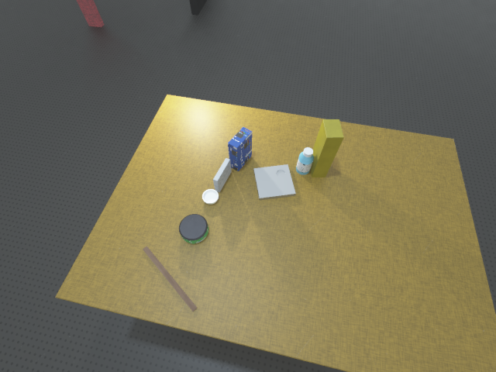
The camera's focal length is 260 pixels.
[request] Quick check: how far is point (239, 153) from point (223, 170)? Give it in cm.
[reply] 7.9
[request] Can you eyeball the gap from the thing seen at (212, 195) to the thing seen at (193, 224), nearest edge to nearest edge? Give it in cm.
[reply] 5.1
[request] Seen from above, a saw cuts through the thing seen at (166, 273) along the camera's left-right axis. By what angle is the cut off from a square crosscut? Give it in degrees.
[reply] 45
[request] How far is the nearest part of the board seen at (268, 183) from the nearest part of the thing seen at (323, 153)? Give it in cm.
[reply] 7.3
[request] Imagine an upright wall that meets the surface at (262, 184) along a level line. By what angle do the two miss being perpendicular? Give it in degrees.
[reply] 0
